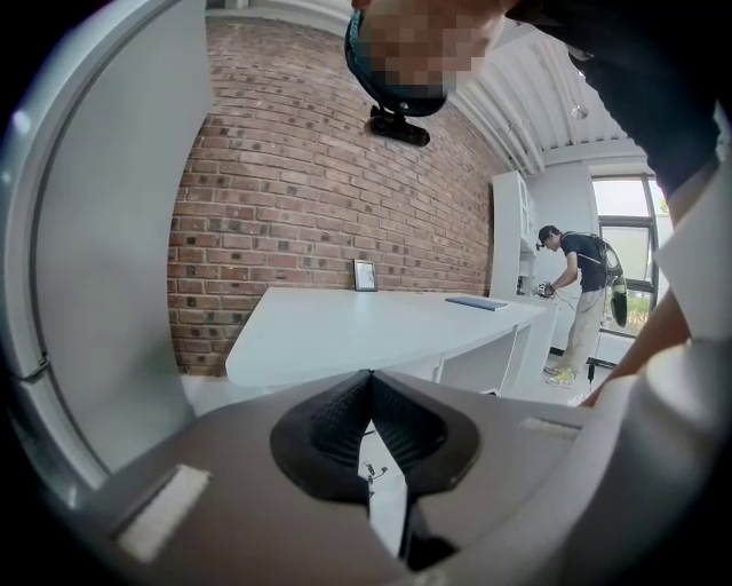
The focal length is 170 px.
Please tell me whether the spot at pixel (304, 219) or the spot at pixel (468, 165) is farther from the camera.
A: the spot at pixel (304, 219)
B: the spot at pixel (468, 165)
B

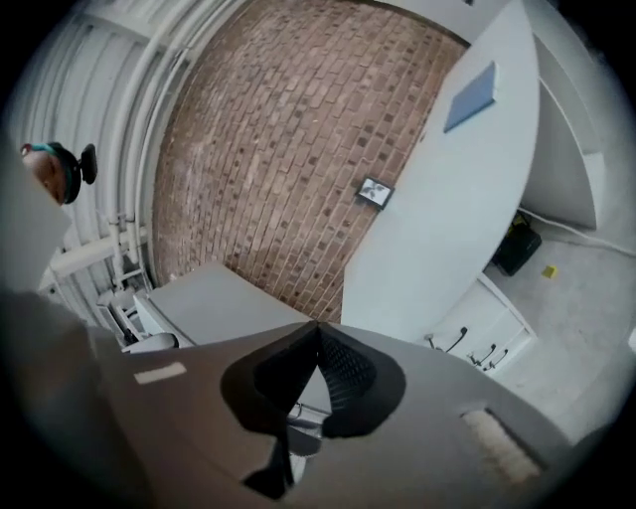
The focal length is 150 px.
Please tell me whether the desk @ (447, 199) or the spot at pixel (311, 300) is farther from the camera.
A: the desk @ (447, 199)
B: the spot at pixel (311, 300)
B

